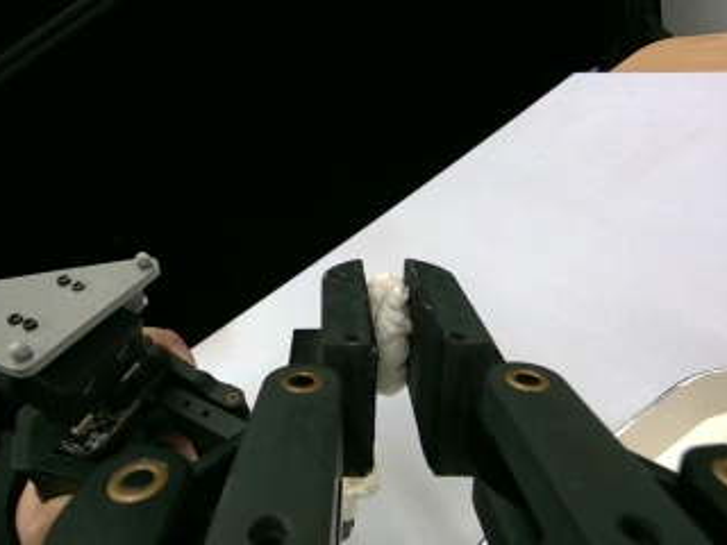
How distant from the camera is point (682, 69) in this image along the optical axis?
1.462 feet

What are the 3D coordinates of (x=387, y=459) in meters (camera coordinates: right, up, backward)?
(0.013, -0.101, -0.266)

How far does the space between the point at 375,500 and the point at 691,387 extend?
0.151 m

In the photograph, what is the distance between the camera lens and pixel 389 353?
9.7 centimetres

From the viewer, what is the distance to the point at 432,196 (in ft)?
1.567

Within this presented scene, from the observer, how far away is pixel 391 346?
0.319 ft

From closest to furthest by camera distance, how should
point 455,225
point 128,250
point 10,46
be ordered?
point 455,225, point 10,46, point 128,250

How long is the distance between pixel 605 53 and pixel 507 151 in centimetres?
88.0

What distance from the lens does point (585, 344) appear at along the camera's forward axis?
261mm

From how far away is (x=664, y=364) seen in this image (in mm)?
230

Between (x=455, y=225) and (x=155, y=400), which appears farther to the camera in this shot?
(x=455, y=225)

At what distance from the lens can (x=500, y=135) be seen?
1.661 feet

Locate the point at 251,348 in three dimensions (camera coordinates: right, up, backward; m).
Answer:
(-0.098, -0.066, -0.425)

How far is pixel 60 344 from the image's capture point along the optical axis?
13.7cm

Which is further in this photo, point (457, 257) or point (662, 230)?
point (457, 257)

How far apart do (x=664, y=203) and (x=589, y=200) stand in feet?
0.159

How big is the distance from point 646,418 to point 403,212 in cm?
31.6
